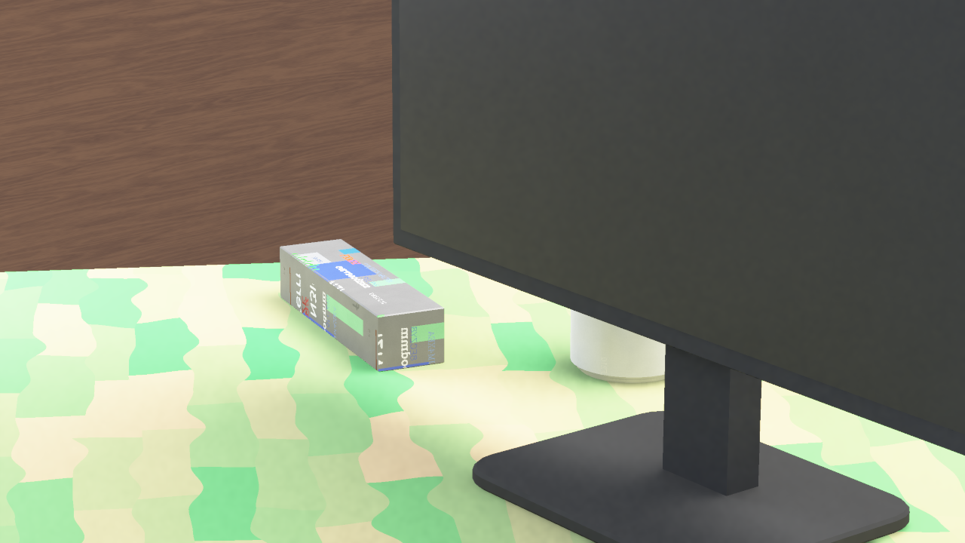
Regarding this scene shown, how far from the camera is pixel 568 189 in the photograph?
1.551 metres

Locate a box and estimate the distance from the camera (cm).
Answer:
[363,305], 175.3 cm

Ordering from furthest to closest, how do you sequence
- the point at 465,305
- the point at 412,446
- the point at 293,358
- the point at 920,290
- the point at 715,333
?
the point at 465,305
the point at 293,358
the point at 412,446
the point at 715,333
the point at 920,290

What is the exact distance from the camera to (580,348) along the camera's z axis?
172.8cm

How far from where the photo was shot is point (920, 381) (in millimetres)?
1348

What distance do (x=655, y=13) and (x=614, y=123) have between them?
7.7 centimetres

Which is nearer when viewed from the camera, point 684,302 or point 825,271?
point 825,271

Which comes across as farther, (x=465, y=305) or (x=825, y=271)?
(x=465, y=305)

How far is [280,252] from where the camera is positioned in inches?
74.34

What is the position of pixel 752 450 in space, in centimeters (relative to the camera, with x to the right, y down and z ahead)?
(15.5, 10.3, 150.5)

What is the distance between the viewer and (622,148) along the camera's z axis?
59.25 inches

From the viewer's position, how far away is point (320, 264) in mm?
1845

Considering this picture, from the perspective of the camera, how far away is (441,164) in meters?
1.648

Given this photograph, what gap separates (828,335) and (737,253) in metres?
0.078

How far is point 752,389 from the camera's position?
1494 mm

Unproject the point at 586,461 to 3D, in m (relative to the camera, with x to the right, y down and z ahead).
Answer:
(0.061, 0.113, 1.553)

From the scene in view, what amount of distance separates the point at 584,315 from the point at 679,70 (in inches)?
11.89

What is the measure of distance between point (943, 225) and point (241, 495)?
1.490 feet
